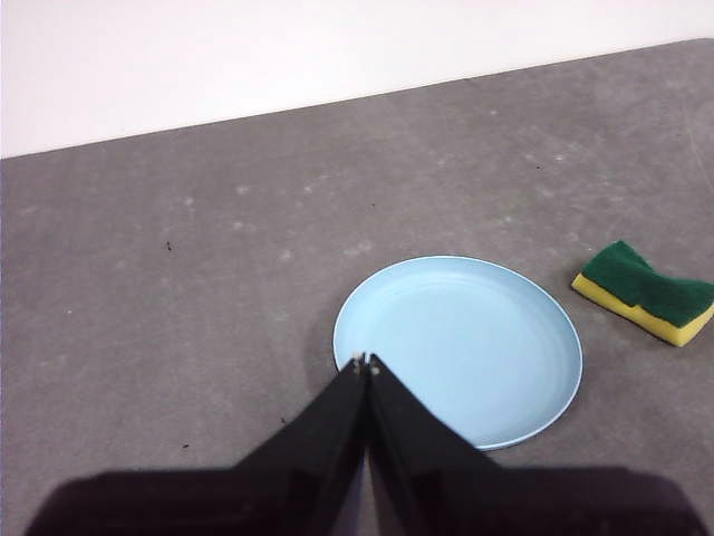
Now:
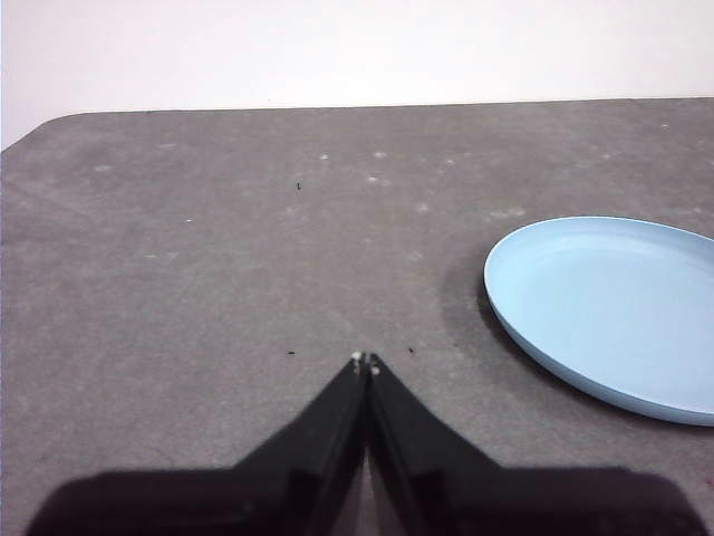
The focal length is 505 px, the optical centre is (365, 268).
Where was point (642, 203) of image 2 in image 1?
[465, 218]
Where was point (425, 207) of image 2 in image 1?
[288, 253]
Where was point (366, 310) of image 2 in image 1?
[244, 386]
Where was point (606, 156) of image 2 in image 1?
[441, 163]
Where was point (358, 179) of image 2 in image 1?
[225, 227]
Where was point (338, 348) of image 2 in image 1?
[225, 433]
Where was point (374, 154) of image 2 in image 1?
[237, 190]
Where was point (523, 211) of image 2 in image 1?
[371, 244]
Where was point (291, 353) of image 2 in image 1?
[186, 446]
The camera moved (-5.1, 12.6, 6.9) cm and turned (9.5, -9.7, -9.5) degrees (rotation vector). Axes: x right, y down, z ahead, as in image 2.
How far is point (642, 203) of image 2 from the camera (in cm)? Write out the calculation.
Same point in image 1: (465, 218)
Lens distortion: small
With the camera's turn undone = (465, 218) rotated by (-9.5, 9.7, 9.5) degrees = (558, 327)
Shift in y = 327 - 203 = 124 px
Pixels from centre = 327 - 268 = 59 px
Depth = (focal length * move down - pixels from centre * move ahead) / shift = (505 * 12.6 - 59 * 6.9) / 124 = (6363 - 407.1) / 124 = 5955.9 / 124 = 48.0 cm
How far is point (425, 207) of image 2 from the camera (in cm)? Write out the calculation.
Same point in image 1: (288, 253)
Lens distortion: small
With the camera's turn undone = (288, 253) rotated by (-9.5, 9.7, 9.5) degrees = (370, 331)
Shift in y = 331 - 207 = 124 px
Pixels from centre = 331 - 268 = 63 px
Depth = (focal length * move down - pixels from centre * move ahead) / shift = (505 * 12.6 - 63 * 6.9) / 124 = (6363 - 434.7) / 124 = 5928.3 / 124 = 47.8 cm
